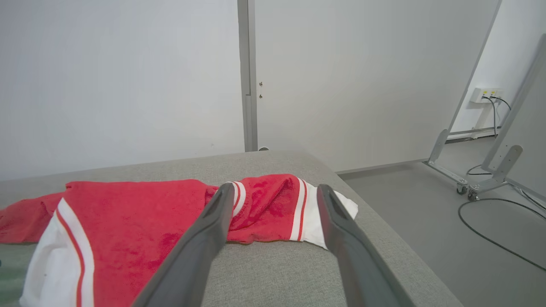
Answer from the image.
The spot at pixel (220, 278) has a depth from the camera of 23.6 cm.
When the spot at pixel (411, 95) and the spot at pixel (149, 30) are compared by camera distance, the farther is the spot at pixel (411, 95).
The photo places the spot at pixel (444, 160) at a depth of 118.5 cm.
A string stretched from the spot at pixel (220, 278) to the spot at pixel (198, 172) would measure 25.2 cm.
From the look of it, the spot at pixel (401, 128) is 91.4 cm from the camera.
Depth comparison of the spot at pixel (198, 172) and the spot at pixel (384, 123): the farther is the spot at pixel (384, 123).
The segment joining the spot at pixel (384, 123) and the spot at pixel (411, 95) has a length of 15.1 cm.
